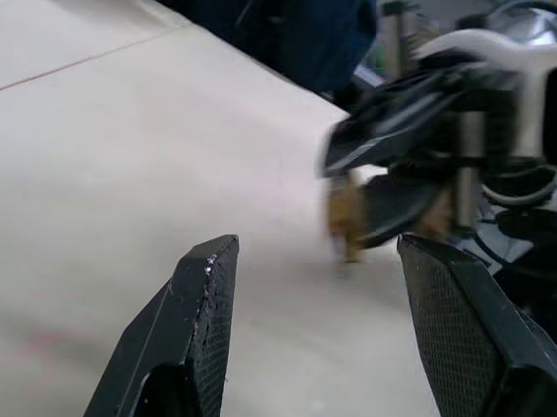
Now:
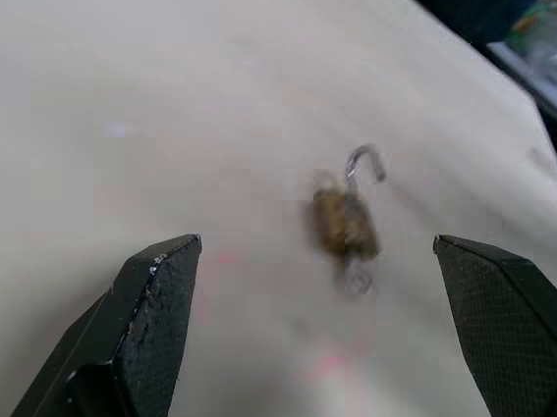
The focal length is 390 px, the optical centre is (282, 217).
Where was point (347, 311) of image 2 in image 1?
hidden
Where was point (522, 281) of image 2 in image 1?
on the gripper
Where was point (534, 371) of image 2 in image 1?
on the gripper
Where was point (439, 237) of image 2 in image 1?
on the gripper
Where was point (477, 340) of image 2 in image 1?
on the gripper
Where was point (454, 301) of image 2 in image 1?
on the gripper
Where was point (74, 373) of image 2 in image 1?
on the gripper
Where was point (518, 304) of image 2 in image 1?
on the gripper
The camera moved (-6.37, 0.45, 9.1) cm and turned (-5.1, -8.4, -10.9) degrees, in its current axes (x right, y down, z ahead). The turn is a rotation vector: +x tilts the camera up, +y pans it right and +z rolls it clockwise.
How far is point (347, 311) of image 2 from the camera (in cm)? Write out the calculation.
Same point in image 1: hidden, so can't triangulate
Depth by eye ≈ 12.5 cm
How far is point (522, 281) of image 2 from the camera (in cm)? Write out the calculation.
Same point in image 1: it moves with the camera, so can't triangulate
Depth by eye ≈ 7.2 cm
